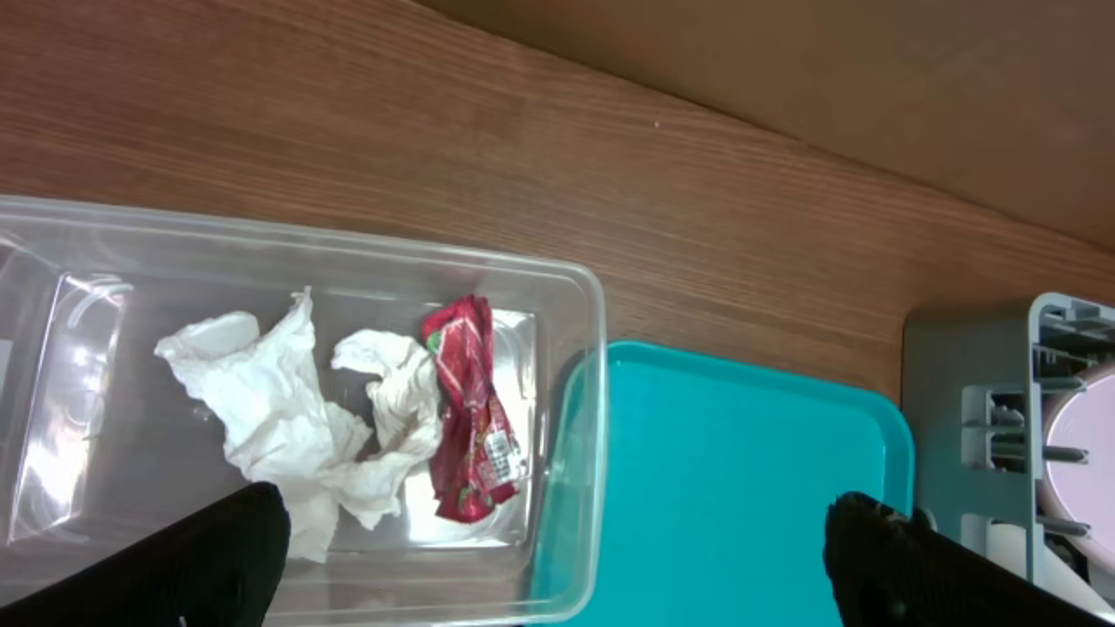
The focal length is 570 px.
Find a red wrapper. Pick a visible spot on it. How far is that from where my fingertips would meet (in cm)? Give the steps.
Where the fingertips would meet: pixel (555, 515), depth ≈ 9.5 cm
Red wrapper: pixel (474, 464), depth ≈ 34.3 cm
Ahead = object depth − fingertip depth = 34.3 − 9.5 = 24.8 cm
Right of the fingertips ≈ -5.1 cm
Down from the fingertips ≈ 5.7 cm
Total distance = √(ahead² + right² + down²) = √(24.8² + (-5.1)² + 5.7²) = 26.0 cm
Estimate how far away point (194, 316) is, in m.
0.34
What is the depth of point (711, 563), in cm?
41.8
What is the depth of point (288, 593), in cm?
31.3
